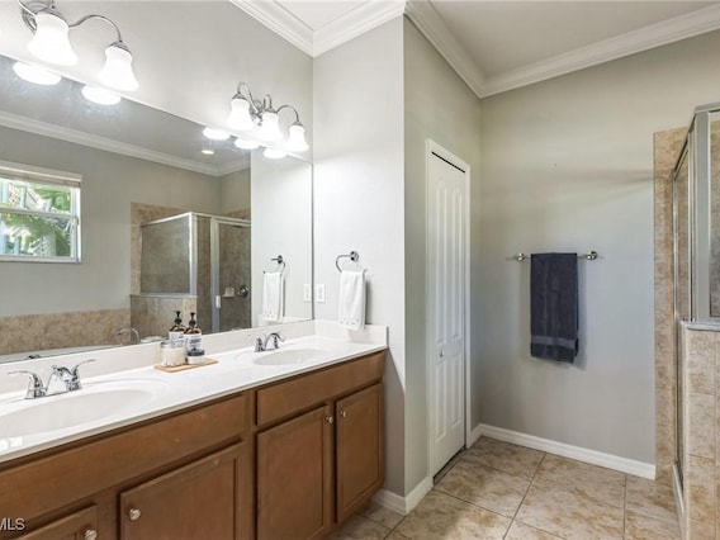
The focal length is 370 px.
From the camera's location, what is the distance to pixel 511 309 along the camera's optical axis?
2.84 meters

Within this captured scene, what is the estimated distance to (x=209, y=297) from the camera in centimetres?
186

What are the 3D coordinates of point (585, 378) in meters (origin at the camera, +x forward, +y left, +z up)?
(2.58, -1.52, -0.74)

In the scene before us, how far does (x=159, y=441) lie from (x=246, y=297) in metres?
1.05

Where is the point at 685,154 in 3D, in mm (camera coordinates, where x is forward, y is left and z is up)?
(1967, -1656, 592)

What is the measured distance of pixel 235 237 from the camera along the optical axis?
201 centimetres

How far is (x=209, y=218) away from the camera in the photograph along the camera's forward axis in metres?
1.90

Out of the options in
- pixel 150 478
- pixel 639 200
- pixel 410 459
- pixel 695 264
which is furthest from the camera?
pixel 639 200

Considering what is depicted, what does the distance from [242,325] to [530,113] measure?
2515 mm

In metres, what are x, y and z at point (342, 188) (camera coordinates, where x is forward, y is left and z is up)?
(2.22, 0.11, 0.49)

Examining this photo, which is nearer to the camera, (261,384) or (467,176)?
(261,384)

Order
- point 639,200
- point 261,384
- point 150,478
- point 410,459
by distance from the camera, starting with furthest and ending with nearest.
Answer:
point 639,200
point 410,459
point 261,384
point 150,478

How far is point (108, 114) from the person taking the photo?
149 centimetres

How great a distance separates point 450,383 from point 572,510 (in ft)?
2.91

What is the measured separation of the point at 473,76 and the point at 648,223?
1520 millimetres

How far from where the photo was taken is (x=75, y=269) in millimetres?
1393

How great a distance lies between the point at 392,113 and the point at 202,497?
1922 mm

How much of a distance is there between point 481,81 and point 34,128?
109 inches

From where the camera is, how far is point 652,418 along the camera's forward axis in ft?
7.81

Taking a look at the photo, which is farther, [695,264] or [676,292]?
[676,292]

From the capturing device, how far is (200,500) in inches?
46.0

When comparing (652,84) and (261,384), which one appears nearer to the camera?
(261,384)

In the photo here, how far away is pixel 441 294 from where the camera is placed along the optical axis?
7.88ft
